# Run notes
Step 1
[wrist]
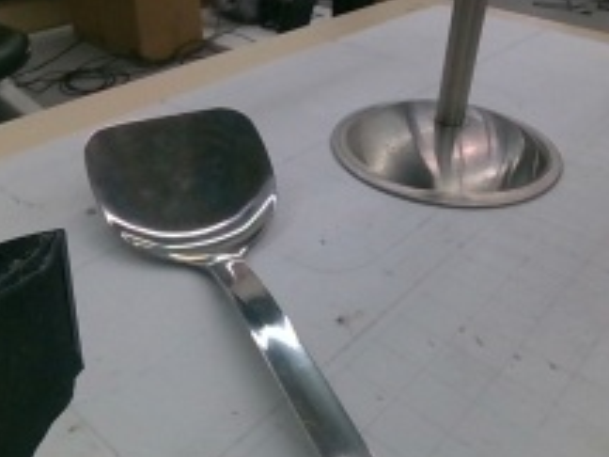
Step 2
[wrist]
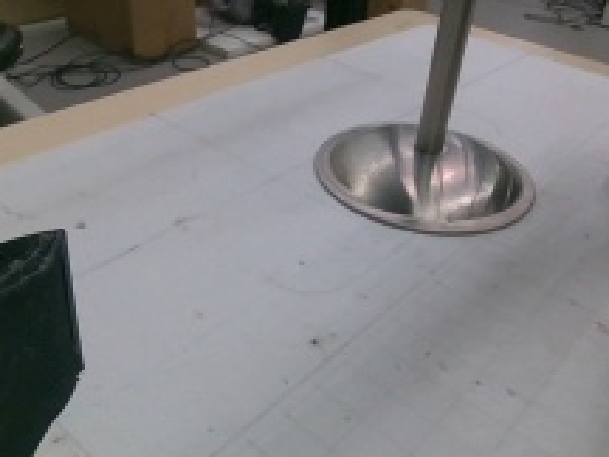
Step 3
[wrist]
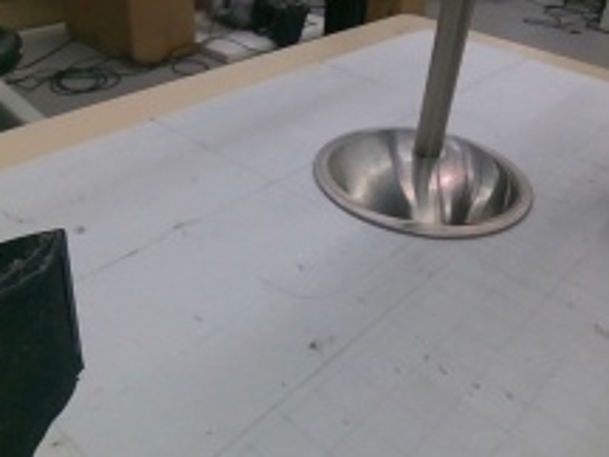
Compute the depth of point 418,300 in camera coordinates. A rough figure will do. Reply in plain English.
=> Somewhere near 0.32 m.
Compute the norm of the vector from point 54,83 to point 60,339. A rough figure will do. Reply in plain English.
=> About 2.23 m apart.
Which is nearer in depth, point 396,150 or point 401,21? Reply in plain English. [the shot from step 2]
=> Pretty sure it's point 396,150.
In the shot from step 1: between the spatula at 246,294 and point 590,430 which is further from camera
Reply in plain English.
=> That would be the spatula at 246,294.
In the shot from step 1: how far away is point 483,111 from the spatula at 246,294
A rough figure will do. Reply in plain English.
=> It comes to 0.26 m.
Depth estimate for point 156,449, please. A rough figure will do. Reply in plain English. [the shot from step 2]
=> Close to 0.23 m.
